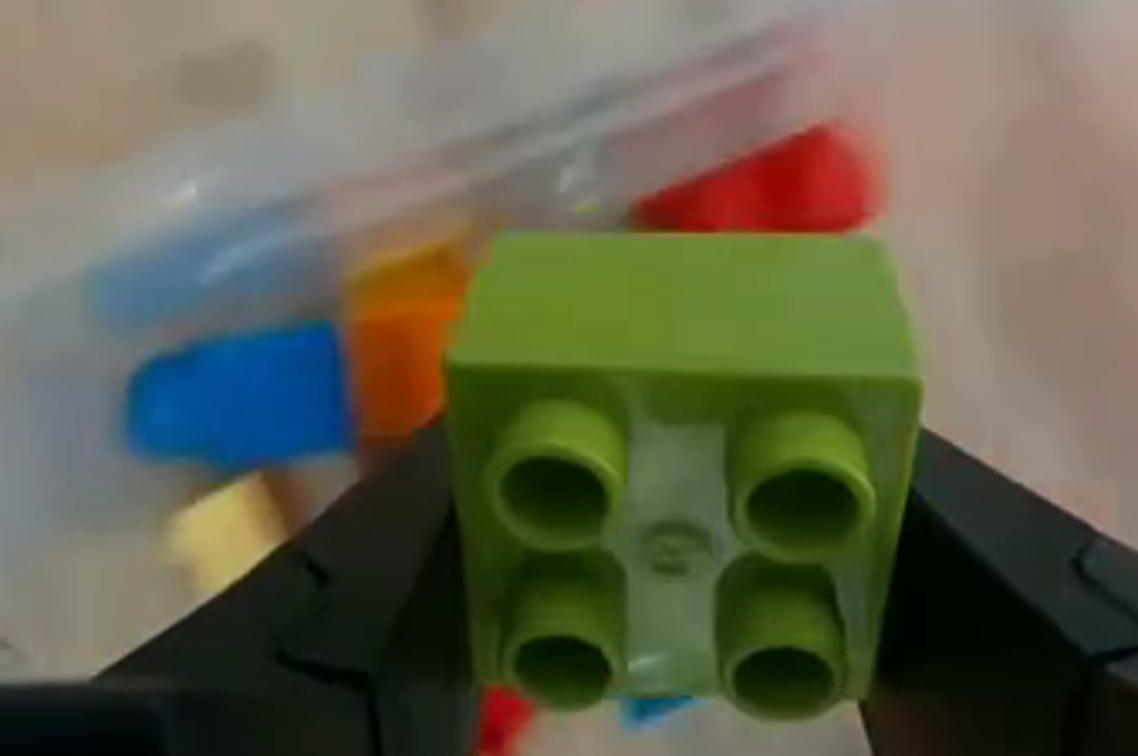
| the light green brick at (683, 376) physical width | 3cm |
